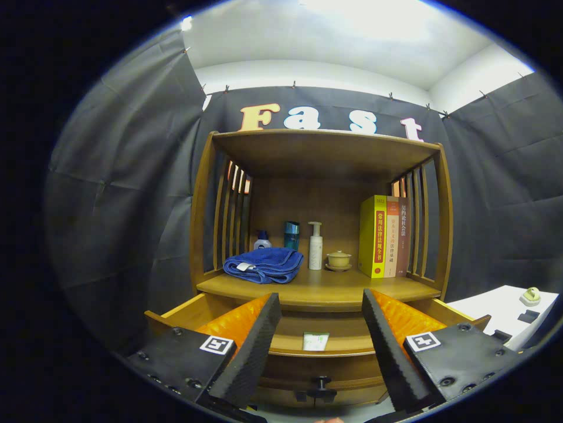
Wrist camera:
the wooden cabinet seen at (x=322, y=235)/the countertop seen at (x=322, y=289) closer to camera: countertop
point (x=241, y=316)/the small packet seen at (x=315, y=341) closer to camera: point (x=241, y=316)
point (x=217, y=90)/point (x=230, y=285) closer to camera: point (x=230, y=285)
point (x=254, y=242)/point (x=403, y=98) closer to camera: point (x=254, y=242)
estimated depth of point (x=225, y=201) (cm): 57.2
measured distance the small packet seen at (x=315, y=341) to the wooden cabinet seen at (x=322, y=235) (cm): 47.6
measured distance the countertop seen at (x=322, y=289) to point (x=225, y=201) (cm): 39.4
